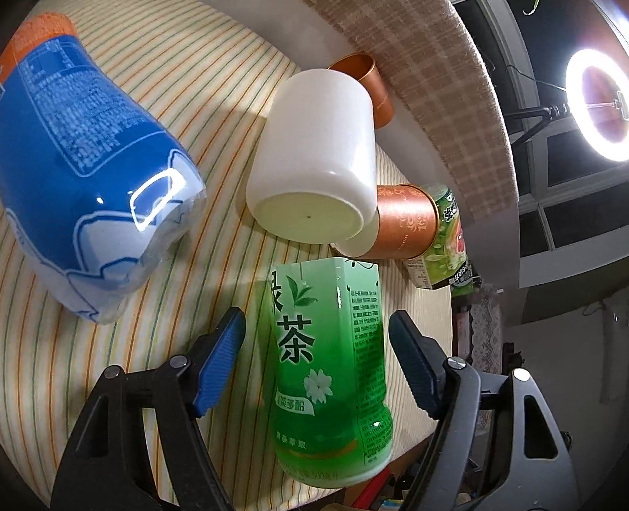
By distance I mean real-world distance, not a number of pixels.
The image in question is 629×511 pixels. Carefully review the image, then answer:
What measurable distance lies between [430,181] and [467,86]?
0.706 feet

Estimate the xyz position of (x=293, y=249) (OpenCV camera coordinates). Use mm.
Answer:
(-14, -4, 166)

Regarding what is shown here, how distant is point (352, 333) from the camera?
0.100 metres

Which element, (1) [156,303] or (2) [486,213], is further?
(2) [486,213]

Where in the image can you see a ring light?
[599, 104]

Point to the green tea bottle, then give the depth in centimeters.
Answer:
(330,356), 9.6 centimeters

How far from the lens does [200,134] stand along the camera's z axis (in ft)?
0.415

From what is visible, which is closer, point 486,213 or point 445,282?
point 445,282

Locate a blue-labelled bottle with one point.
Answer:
(86, 176)

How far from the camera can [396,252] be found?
0.188m

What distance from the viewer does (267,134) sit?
0.118m

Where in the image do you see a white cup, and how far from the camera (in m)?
(314, 156), 0.103 m

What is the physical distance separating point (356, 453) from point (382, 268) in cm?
19.0

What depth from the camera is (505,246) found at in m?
0.606

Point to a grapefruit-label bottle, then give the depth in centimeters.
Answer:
(447, 244), 22.6 centimeters

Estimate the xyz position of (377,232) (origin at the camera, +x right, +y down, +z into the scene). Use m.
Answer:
(0.041, -0.015, 0.157)

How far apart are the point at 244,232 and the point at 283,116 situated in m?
0.069

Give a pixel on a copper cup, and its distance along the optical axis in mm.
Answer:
(406, 224), 174 mm

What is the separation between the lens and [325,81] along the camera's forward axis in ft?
0.397

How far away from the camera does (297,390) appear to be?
0.317 feet

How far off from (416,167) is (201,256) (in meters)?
0.392

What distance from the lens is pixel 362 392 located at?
95 millimetres

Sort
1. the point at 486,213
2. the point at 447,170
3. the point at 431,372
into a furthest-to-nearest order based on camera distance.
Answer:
the point at 486,213 > the point at 447,170 > the point at 431,372
